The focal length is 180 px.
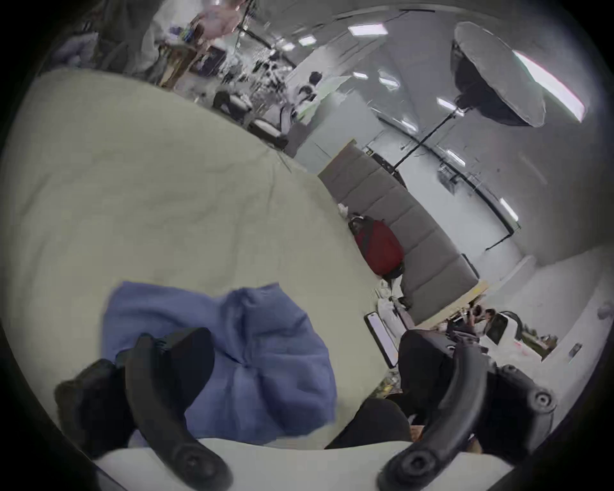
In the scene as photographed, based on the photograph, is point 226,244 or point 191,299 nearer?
point 191,299

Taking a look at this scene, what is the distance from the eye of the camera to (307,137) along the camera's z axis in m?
2.86

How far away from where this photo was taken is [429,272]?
0.70 meters

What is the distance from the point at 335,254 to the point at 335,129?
10.109 feet

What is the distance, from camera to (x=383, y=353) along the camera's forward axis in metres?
0.38

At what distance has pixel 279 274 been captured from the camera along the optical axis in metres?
0.32

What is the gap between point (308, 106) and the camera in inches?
106.93

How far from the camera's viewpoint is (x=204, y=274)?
0.21 metres

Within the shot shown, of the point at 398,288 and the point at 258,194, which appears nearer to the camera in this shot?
the point at 258,194

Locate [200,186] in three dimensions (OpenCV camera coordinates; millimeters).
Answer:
(-209, -117, 305)

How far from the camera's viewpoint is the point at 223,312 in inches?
7.31

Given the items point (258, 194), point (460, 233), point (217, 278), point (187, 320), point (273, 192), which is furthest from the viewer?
point (460, 233)

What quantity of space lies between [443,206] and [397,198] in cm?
558.6

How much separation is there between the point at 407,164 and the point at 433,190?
4.562 feet

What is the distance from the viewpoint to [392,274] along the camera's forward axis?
0.72 meters

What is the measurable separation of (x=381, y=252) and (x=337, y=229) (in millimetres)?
215

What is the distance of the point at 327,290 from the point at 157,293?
0.33 meters

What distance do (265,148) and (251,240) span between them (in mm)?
701

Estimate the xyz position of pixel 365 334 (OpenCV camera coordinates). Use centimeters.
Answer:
(13.8, 21.1, 38.7)

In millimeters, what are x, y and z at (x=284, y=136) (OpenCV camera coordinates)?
(-384, -1806, 2642)

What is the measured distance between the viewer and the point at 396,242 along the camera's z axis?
72.5 centimetres

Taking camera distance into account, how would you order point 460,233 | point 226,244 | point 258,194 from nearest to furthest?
1. point 226,244
2. point 258,194
3. point 460,233

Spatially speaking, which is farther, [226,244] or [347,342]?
[347,342]
